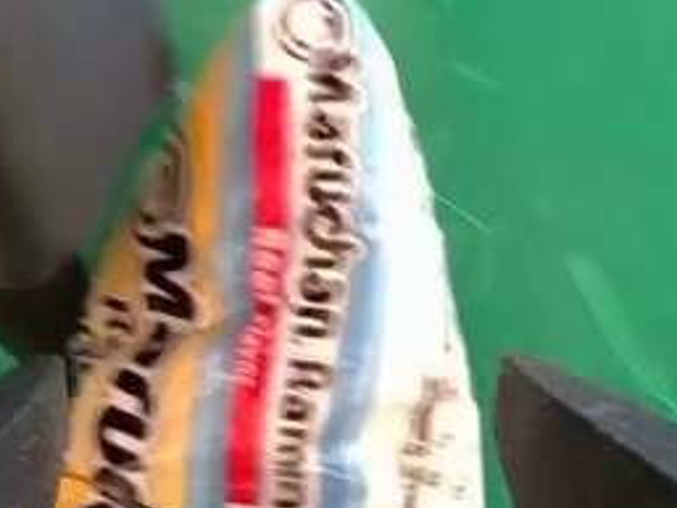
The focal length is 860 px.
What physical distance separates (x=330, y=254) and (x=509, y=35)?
0.12 meters

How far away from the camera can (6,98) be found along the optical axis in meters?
0.09

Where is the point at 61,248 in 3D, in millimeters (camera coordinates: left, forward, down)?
(34, 103, -1)

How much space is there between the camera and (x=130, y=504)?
0.12m

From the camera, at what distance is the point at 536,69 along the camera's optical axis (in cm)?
20.6

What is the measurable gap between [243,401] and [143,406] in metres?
0.02

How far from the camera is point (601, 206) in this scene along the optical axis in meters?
0.19

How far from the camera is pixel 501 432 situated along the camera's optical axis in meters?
0.11

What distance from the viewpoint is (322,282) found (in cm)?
11.6

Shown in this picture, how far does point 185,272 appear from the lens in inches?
4.78

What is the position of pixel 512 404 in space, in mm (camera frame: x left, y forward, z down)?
(-20, 106, 18)

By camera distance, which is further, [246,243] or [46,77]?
[246,243]

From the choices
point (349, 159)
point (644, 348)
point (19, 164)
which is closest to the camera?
point (19, 164)

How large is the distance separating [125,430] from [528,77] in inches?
5.13

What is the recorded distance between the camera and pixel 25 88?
92 mm

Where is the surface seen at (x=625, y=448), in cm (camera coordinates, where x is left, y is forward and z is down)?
(-2.6, 8.4, 1.8)

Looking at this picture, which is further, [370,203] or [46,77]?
[370,203]

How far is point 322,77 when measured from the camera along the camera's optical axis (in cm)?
11.4

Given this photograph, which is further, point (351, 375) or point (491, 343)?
point (491, 343)

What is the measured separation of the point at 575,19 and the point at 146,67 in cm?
12.7

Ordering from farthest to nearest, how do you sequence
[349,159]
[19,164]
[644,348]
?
1. [644,348]
2. [349,159]
3. [19,164]
